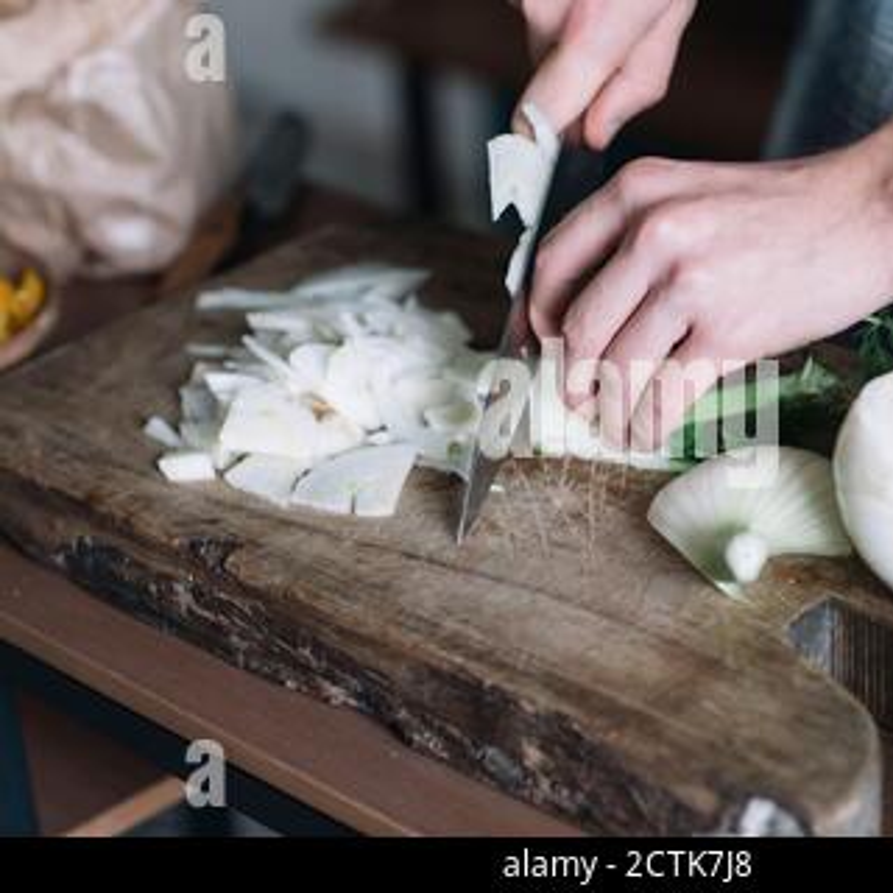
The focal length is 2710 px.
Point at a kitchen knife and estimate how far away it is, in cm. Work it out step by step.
Location: (520, 339)
Opposite edges: (461, 542), (579, 149)
Span in the image = sqrt((579 - 461)^2 + (542 - 149)^2) = 410 px
Actual span ≈ 17.1 cm
Distance from the camera = focal length * actual span / span in the image = 2710 * 17.1 / 410 = 113.0 cm
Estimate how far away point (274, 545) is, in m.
1.080
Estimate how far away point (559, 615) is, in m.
1.027
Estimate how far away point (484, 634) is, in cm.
101.6
